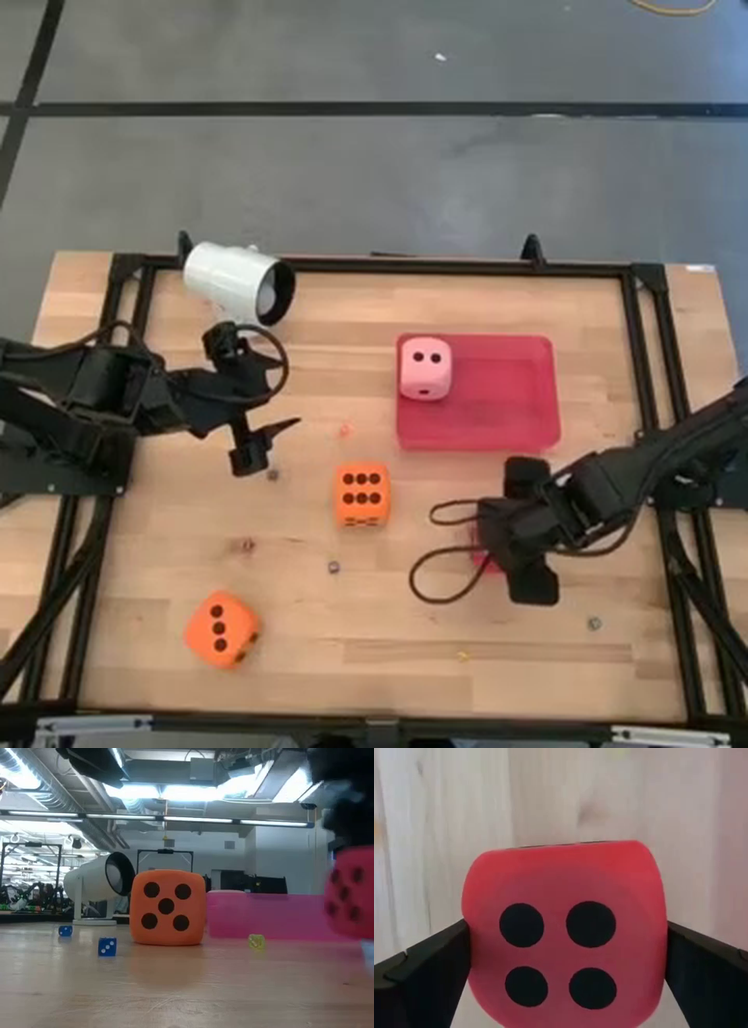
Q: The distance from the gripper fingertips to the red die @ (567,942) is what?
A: 14 mm
